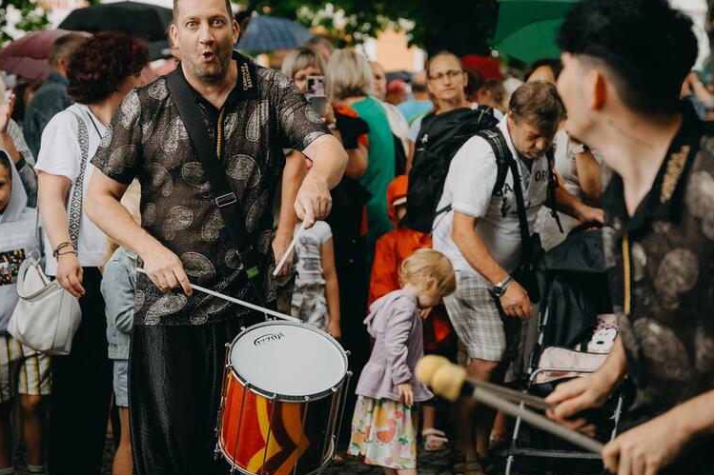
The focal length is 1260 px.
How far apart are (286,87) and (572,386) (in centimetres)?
230

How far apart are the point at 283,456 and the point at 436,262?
2.37 m

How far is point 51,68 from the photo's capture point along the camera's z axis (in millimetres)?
8718

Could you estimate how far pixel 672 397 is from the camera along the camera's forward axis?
103 inches

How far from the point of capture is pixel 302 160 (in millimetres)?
5923

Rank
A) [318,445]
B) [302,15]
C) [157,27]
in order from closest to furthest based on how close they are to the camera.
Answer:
[318,445], [157,27], [302,15]

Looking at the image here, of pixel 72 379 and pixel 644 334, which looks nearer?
pixel 644 334

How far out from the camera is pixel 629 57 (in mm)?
2571

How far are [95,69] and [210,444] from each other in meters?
2.13

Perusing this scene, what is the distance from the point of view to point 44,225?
5.68 meters

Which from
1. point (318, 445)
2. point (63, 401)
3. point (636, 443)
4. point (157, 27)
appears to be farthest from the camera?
point (157, 27)

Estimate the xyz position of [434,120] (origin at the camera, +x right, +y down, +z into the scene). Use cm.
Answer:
(46, -70, 757)

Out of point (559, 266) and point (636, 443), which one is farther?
point (559, 266)

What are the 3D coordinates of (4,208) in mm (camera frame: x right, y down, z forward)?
(-1828, -148, 6486)

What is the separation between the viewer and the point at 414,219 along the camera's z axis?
7318 millimetres

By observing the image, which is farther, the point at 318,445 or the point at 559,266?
the point at 559,266

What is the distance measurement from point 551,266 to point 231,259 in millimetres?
2294

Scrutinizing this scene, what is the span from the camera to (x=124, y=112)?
4701 mm

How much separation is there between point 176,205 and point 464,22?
48.1ft

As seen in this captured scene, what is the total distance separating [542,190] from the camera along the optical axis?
22.6ft

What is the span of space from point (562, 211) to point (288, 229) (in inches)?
97.4

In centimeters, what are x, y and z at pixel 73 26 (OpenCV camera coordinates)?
(-257, -192, 1136)

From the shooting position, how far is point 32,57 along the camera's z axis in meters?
12.7
